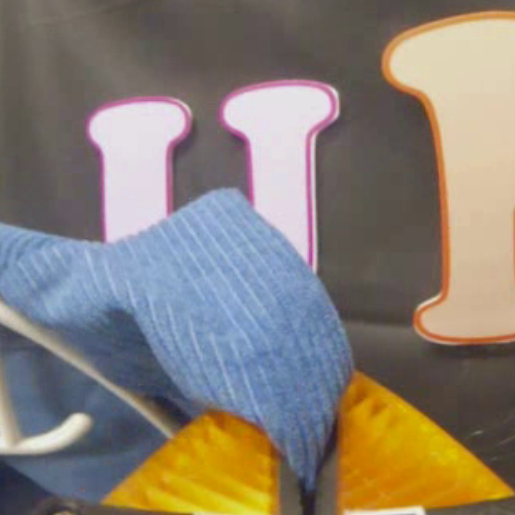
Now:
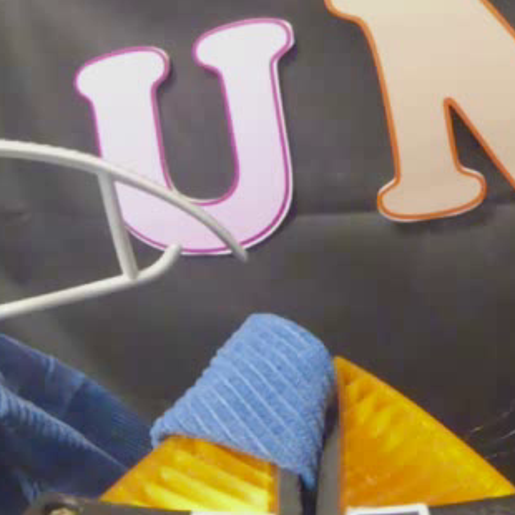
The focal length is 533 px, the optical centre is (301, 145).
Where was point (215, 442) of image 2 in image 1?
on the gripper
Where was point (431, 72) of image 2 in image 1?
[503, 169]
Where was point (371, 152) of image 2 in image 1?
[415, 256]
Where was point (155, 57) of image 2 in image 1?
[177, 111]
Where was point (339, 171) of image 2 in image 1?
[372, 274]
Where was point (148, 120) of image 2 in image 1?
[161, 184]
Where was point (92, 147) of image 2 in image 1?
[95, 204]
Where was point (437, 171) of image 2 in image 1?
[494, 291]
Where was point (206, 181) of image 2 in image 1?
hidden
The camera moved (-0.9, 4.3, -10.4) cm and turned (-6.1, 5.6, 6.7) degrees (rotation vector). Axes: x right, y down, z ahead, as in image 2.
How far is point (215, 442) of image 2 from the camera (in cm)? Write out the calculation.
Same point in image 1: it moves with the camera, so can't triangulate
Depth: about 9.3 cm
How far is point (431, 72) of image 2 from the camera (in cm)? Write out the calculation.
Same point in image 1: (503, 169)
Lens distortion: too large to triangulate
Depth: about 49.9 cm
